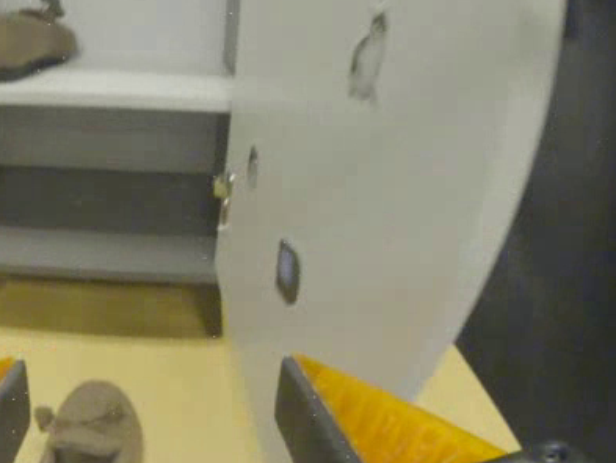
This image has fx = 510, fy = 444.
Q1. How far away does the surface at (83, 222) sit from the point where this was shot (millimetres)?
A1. 561 millimetres

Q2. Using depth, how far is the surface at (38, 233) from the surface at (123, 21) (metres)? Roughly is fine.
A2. 0.36 metres

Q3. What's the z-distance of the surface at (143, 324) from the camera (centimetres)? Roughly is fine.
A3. 61 centimetres

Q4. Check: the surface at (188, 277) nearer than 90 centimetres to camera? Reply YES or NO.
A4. YES

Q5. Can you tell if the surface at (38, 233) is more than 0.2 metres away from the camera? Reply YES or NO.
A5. YES

